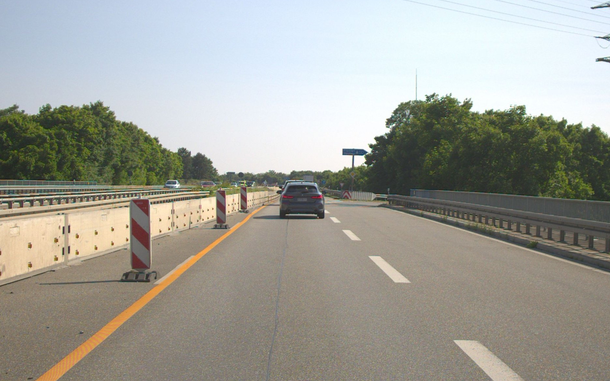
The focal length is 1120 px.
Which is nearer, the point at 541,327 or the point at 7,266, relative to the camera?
the point at 541,327

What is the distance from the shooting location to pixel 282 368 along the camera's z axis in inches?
349

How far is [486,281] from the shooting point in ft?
56.8

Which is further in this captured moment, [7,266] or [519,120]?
[519,120]

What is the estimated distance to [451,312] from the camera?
43.5 feet

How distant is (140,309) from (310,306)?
6.74ft

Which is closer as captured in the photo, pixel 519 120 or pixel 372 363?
pixel 372 363

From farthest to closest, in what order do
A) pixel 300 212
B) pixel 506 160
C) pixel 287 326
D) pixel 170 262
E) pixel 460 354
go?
pixel 506 160
pixel 300 212
pixel 170 262
pixel 287 326
pixel 460 354

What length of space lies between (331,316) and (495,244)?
15.7m

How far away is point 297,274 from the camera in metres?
17.7

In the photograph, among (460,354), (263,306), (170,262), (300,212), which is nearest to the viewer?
(460,354)

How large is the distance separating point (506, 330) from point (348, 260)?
9719 mm

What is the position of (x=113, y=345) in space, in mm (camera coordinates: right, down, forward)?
(-1720, 1377, 10022)

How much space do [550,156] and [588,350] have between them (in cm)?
5491

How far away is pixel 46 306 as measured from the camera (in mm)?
12962

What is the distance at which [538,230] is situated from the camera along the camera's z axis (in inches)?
1224

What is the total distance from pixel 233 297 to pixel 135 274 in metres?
3.64

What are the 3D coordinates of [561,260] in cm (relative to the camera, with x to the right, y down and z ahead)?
(513, 139, 2235)

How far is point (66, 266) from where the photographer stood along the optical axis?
18.1 m

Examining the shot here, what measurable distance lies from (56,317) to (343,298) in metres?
3.96

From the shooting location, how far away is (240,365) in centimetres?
905

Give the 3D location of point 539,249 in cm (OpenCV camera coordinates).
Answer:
(545, 135, 2600)

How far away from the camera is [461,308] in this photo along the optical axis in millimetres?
13482
